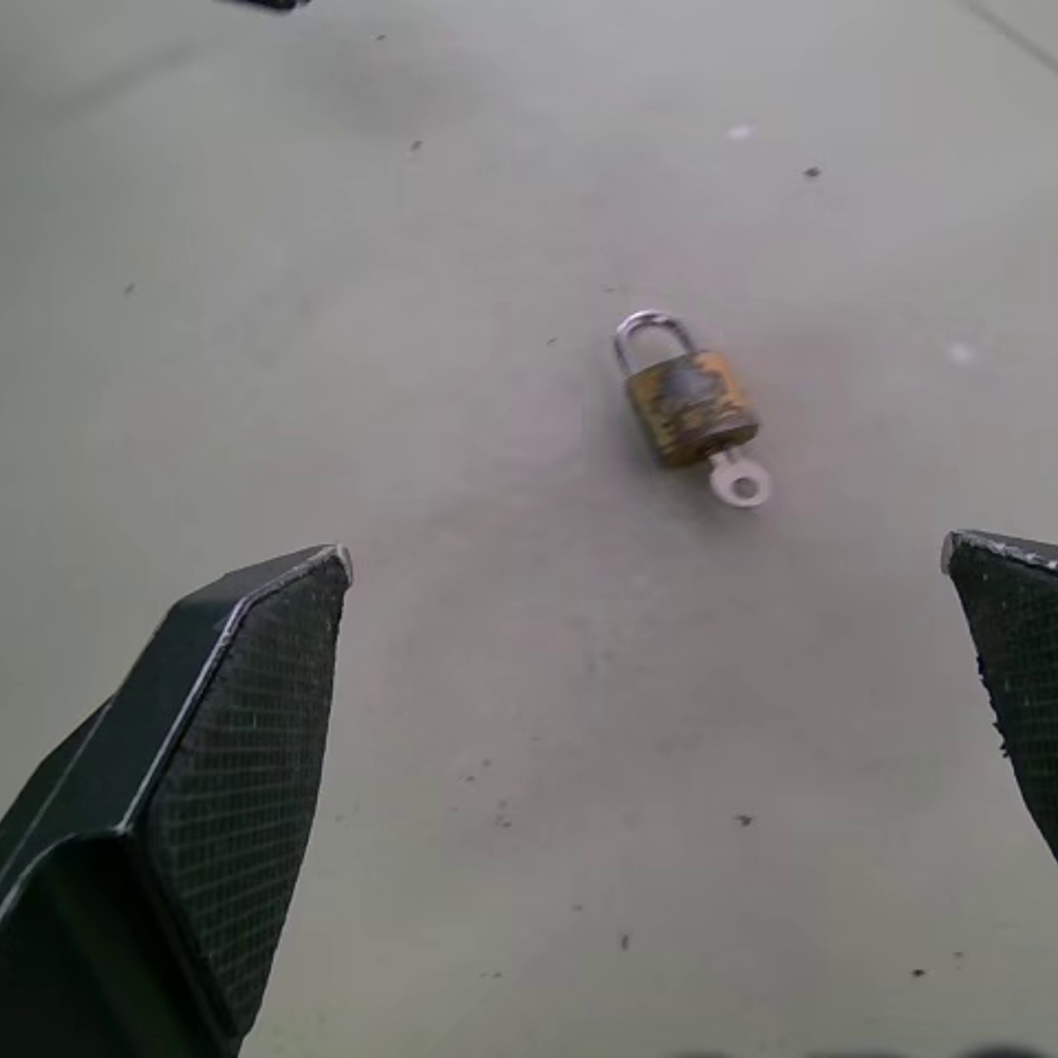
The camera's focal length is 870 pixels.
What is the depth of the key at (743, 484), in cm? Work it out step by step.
True size ≈ 1.5 cm
Edges: (714, 455), (760, 501)
Size in pixels = sqrt((760 - 714)^2 + (501 - 455)^2) = 65 px
Depth = focal length * true size / size in pixels = 870 * 1.5 / 65 = 20.1 cm
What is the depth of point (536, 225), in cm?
24.6
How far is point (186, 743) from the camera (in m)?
0.062
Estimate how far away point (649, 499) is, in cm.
20.2
